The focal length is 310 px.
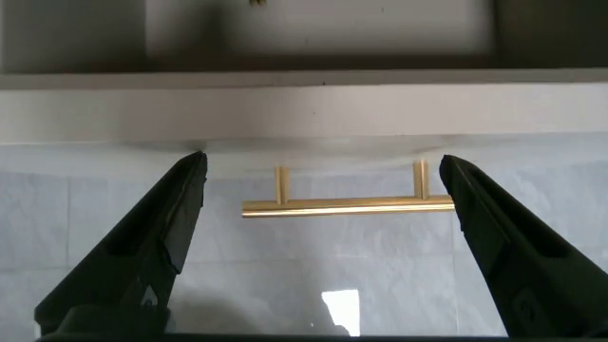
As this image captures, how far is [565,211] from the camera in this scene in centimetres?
64.1

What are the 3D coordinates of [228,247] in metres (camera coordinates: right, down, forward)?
(-0.155, 0.165, 0.656)

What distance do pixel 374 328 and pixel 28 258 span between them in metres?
0.760

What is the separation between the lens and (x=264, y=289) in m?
0.660

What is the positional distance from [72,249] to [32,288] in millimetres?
118

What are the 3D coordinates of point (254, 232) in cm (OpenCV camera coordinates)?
(-10.0, 13.2, 65.1)

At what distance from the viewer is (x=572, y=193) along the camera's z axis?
2.119ft

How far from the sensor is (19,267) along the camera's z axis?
2.161ft

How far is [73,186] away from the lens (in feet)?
2.170

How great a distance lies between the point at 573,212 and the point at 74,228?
105.8 centimetres

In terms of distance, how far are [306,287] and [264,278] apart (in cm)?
9.1

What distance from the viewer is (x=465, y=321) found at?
26.16 inches

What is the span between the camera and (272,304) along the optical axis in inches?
26.07

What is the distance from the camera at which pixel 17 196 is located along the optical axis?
2.167ft

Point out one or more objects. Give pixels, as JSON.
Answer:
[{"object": "handle", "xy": [347, 203]}]
